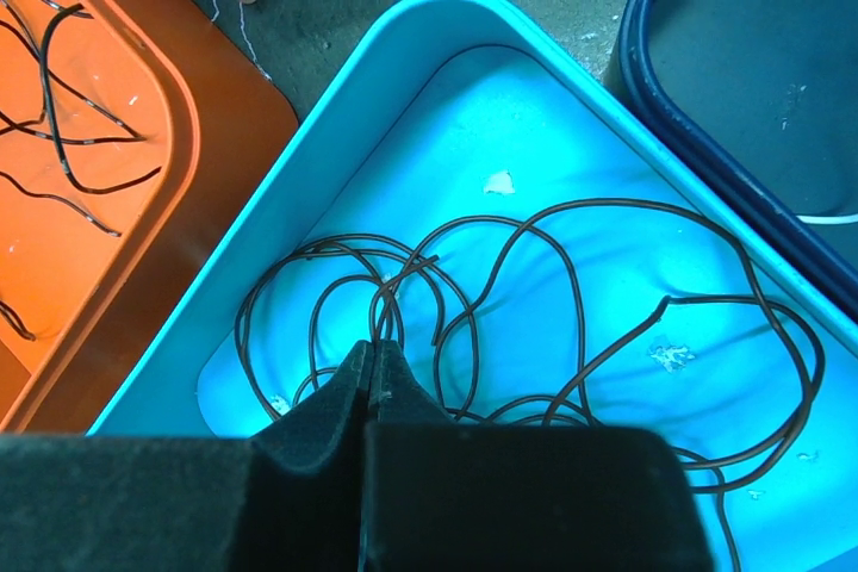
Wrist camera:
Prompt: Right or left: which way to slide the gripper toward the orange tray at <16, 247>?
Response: I'm going with left.

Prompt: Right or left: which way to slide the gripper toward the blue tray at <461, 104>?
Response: I'm going with right.

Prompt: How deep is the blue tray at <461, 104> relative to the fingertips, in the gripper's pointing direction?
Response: 5.9 centimetres more.

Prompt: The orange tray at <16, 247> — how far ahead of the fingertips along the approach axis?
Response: 8.0 centimetres forward.

